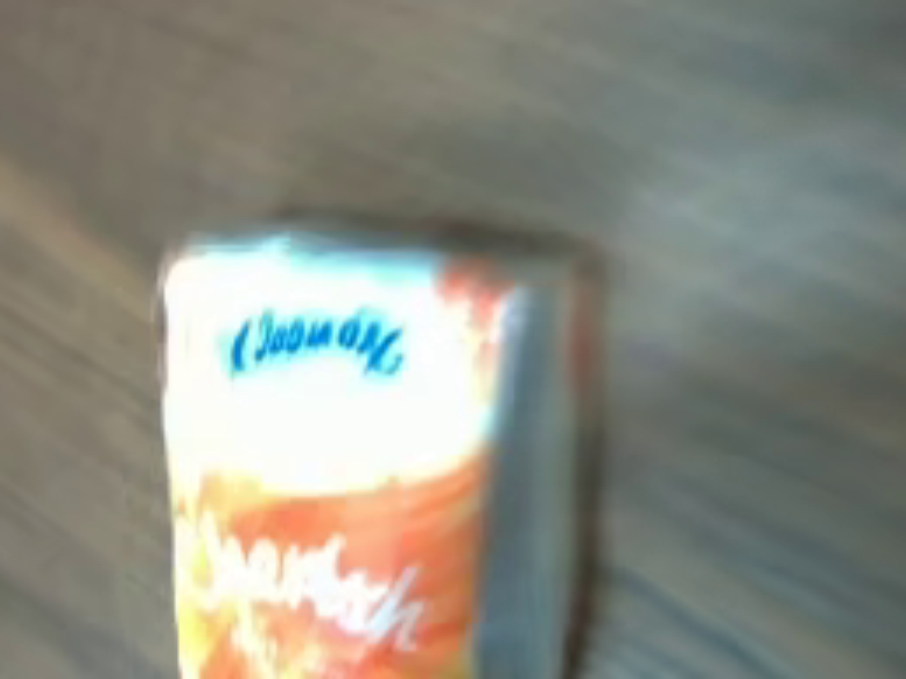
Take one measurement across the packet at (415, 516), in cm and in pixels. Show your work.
True size ≈ 5.4 cm
Opposite edges: (175, 523), (573, 513)
Size in pixels = √((573 − 175)² + (523 − 513)²) = 398 px
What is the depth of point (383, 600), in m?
0.141
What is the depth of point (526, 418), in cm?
14.4
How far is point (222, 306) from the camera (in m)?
0.143
